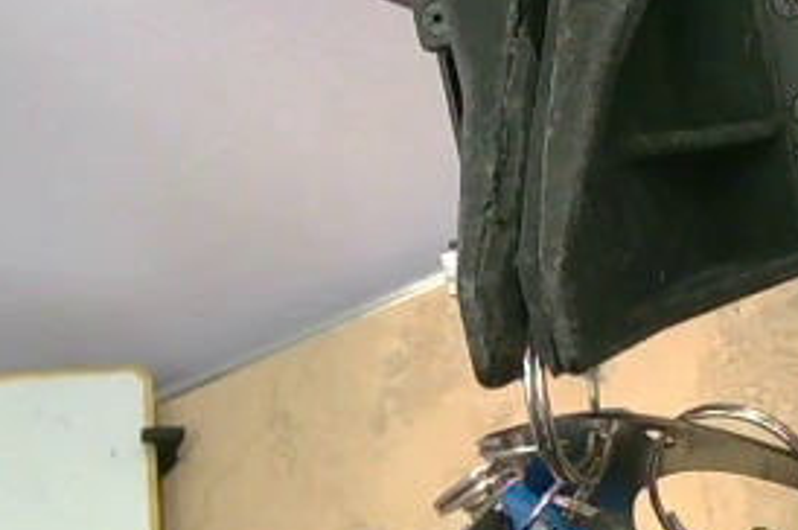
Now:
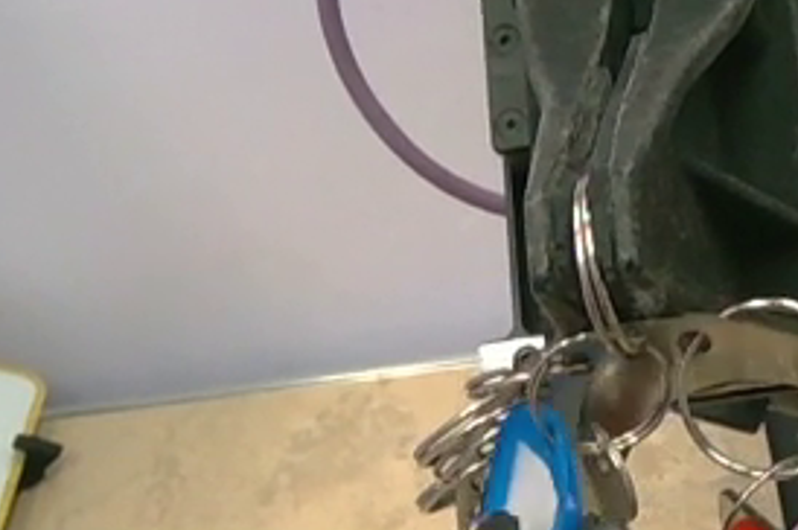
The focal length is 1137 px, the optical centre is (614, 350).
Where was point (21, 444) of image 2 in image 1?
[148, 436]
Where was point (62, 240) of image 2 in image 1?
[117, 239]
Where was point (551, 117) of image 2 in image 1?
moved
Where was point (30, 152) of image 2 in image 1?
[59, 169]
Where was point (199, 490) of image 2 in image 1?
[318, 435]
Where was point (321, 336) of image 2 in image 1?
[382, 255]
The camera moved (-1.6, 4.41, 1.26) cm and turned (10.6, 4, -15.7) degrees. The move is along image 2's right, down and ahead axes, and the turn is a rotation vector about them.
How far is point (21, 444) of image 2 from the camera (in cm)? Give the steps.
Match in image 1: (148, 436)
Lens distortion: small
Corrected for the turn = (148, 436) rotated by (-10.6, -4, 15.7) degrees = (6, 507)
Shift in y = 507 - 444 = 63 px
Pixels from centre = 507 - 350 = 157 px
Depth = (focal length * move down - pixels from centre * move ahead) / shift = (1137 * 4.41 - 157 * 1.26) / 63 = (5014.17 - 197.82) / 63 = 4816.35 / 63 = 76.5 cm
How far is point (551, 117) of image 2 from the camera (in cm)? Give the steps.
Match in image 1: it moved, so can't triangulate
Depth: about 16.1 cm
